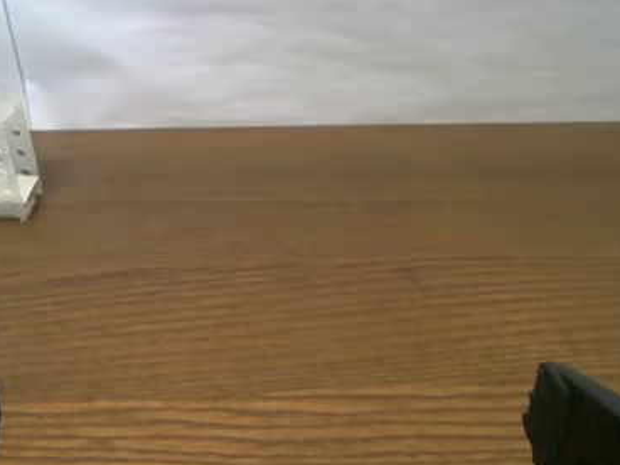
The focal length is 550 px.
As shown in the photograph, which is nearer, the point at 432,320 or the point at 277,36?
the point at 432,320

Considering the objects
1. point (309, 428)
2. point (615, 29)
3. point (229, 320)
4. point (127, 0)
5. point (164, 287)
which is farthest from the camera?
point (615, 29)

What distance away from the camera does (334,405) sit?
0.31 m

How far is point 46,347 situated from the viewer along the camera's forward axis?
331 millimetres

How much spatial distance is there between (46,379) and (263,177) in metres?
0.28

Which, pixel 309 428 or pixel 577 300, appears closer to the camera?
pixel 309 428

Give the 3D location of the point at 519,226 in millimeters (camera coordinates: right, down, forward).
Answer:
(176, -5, 483)

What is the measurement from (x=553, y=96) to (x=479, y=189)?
0.21 meters

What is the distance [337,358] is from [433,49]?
40.1cm

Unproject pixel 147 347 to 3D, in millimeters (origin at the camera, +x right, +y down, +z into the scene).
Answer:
(-102, 72, 338)

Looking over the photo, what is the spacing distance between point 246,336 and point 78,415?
0.11 metres

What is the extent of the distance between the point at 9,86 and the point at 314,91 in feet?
1.09

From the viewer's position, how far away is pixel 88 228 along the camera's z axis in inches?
17.42

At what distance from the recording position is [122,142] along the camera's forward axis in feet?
1.91

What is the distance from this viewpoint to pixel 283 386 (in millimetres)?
321

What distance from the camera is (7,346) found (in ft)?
1.08

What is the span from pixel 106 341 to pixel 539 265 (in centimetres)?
32.1

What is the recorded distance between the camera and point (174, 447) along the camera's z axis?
0.28 metres

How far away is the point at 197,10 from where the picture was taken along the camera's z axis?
21.85 inches

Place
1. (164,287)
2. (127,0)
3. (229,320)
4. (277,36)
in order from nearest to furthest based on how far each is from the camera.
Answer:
1. (229,320)
2. (164,287)
3. (127,0)
4. (277,36)

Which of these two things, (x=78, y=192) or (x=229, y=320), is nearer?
(x=229, y=320)

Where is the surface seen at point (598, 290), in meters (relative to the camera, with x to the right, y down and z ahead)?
(0.207, 0.042, 0.416)

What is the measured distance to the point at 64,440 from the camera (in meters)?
0.28
